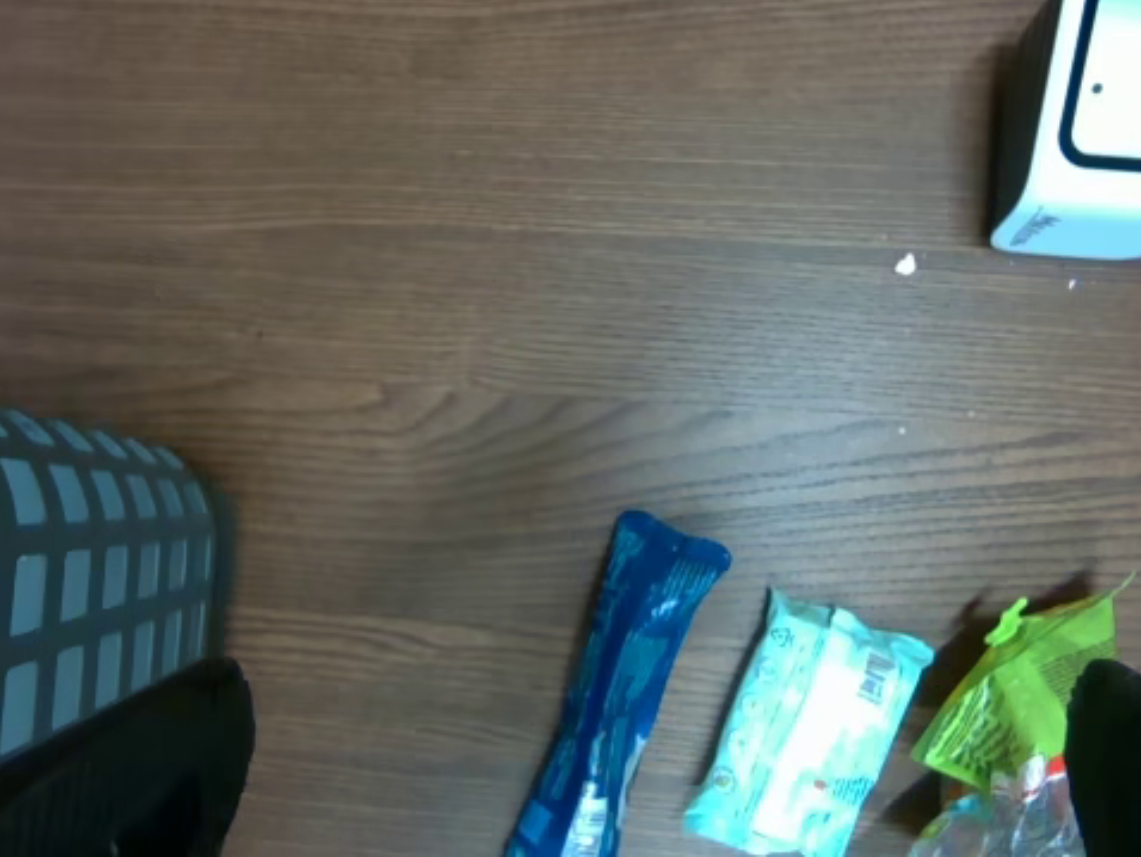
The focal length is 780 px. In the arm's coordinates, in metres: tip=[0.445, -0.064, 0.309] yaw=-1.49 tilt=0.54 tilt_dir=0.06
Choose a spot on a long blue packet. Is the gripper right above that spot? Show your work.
Long blue packet: at (669, 566)
Where the gripper would land: (637, 548)
Gap right in the picture ≈ 0.015 m
Gap up in the picture ≈ -0.008 m
Picture right, in the arm's axes = (cos(yaw), sin(yaw)) = (cos(-1.49), sin(-1.49)) = (0.081, -0.997)
Picture up, in the arm's axes = (-sin(yaw), cos(yaw)) = (0.997, 0.081)
Move = gap right × picture right + gap up × picture up = 0.015 × (0.081, -0.997) + (-0.008) × (0.997, 0.081) = (-0.007, -0.016) m
Goal = tip + move = (0.445, -0.064) + (-0.007, -0.016) = (0.438, -0.080) m
Length of the move = √((-0.007)² + (-0.016)²) = 0.017 m
Lined up (within 0.02 m)? 0.017 < 0.02, so yes
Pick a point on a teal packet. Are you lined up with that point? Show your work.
Teal packet: at (831, 676)
Where the gripper would land: (637, 548)
Gap right in the picture ≈ 0.093 m
Gap up in the picture ≈ -0.061 m
Picture right, in the arm's axes = (cos(yaw), sin(yaw)) = (cos(-1.49), sin(-1.49)) = (0.081, -0.997)
Picture up, in the arm's axes = (-sin(yaw), cos(yaw)) = (0.997, 0.081)
Move = gap right × picture right + gap up × picture up = 0.093 × (0.081, -0.997) + (-0.061) × (0.997, 0.081) = (-0.053, -0.098) m
Goal = tip + move = (0.445, -0.064) + (-0.053, -0.098) = (0.392, -0.162) m
Length of the move = √((-0.053)² + (-0.098)²) = 0.111 m
Lined up (within 0.02 m)? 0.111 ≥ 0.02, so no
